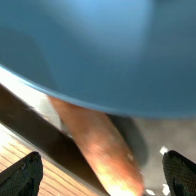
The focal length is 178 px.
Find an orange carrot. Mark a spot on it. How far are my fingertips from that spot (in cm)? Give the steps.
Where the fingertips would meet: at (99, 161), depth ≈ 9.5 cm
Orange carrot: at (103, 147), depth ≈ 10.0 cm
Forward = object depth - fingertip depth = 10.0 - 9.5 = 0.5 cm
Right of the fingertips ≈ 0.2 cm
Down from the fingertips ≈ -0.6 cm
Distance = √(forward² + right² + down²) = √(0.5² + 0.2² + (-0.6)²) = 0.8 cm
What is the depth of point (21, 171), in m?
0.076
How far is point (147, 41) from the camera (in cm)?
9.3
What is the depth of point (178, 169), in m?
0.072
